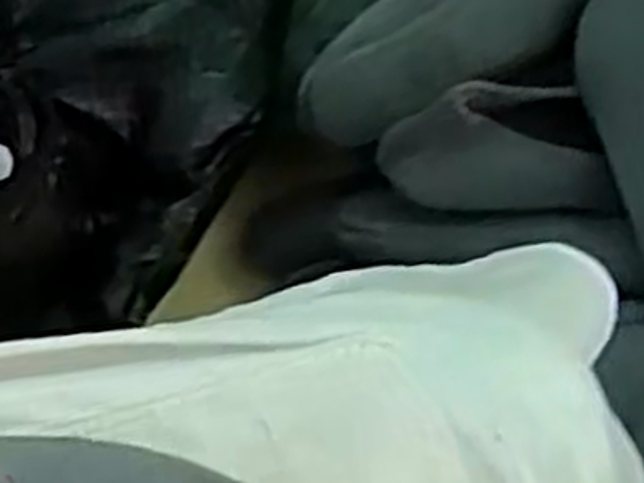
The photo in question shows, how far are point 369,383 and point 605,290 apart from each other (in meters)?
0.151

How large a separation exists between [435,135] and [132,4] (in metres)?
0.208

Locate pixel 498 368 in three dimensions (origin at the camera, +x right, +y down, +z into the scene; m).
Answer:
(0.056, 0.040, 0.391)

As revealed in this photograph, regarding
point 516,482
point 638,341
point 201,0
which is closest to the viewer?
point 516,482

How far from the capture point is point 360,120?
0.783 m

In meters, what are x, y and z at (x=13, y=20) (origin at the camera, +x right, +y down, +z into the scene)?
(-0.186, -0.133, 0.724)

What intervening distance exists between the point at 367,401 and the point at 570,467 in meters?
0.065

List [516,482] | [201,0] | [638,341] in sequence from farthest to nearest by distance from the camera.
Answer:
[201,0]
[638,341]
[516,482]

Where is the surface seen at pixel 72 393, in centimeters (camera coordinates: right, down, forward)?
(-7.9, 4.8, 38.6)

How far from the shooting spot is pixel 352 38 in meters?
0.762

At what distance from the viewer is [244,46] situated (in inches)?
29.90

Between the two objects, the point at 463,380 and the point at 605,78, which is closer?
the point at 463,380

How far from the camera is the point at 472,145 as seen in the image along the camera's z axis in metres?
0.715

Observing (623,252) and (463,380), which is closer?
(463,380)

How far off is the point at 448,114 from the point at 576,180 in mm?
98

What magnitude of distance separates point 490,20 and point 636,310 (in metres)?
0.200

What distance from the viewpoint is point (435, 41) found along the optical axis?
762mm

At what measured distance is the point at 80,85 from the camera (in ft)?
2.390

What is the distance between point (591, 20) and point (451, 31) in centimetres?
8.8

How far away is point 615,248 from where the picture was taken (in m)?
0.750

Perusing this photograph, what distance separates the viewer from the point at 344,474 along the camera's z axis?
1.205 feet

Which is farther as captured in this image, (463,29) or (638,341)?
(463,29)

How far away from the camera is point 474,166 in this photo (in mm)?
723
